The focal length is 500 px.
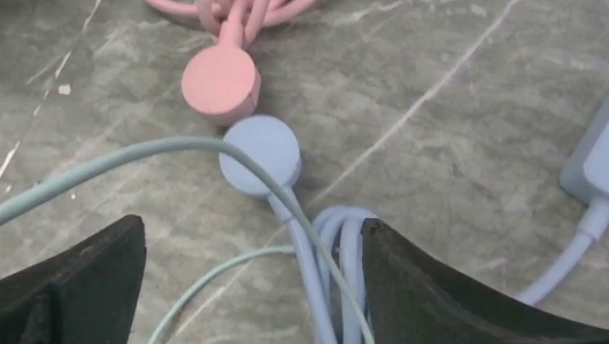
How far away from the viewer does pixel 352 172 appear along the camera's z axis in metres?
0.257

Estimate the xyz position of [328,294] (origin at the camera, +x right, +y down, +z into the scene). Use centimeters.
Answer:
(1.0, 5.3, 22.0)

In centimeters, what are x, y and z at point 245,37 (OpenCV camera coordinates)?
(-3.0, -6.7, 24.6)

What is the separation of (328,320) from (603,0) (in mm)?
228

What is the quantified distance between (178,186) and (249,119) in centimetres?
5.9

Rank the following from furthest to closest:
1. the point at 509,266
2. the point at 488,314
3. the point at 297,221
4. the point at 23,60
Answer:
the point at 23,60
the point at 509,266
the point at 297,221
the point at 488,314

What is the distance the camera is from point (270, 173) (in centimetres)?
21.9

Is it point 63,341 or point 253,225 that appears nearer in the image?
point 63,341

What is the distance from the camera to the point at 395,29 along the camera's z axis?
0.900ft

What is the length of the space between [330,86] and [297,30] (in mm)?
38

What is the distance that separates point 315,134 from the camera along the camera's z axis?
261 mm

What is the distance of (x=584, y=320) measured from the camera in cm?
24.3

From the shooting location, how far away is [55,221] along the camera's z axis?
9.86 inches

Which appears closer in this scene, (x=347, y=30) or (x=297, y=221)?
(x=297, y=221)

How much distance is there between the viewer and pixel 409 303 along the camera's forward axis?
0.319 feet

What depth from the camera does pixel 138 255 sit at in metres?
0.137

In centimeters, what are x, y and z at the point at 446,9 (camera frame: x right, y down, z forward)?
(7.7, -8.9, 27.7)

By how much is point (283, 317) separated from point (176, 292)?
0.177ft

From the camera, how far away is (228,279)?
245 millimetres

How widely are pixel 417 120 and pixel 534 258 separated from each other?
88mm

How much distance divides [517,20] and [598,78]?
0.168 feet

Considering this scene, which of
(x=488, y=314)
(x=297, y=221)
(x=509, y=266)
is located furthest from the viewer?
(x=509, y=266)

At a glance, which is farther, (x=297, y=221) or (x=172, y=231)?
(x=172, y=231)
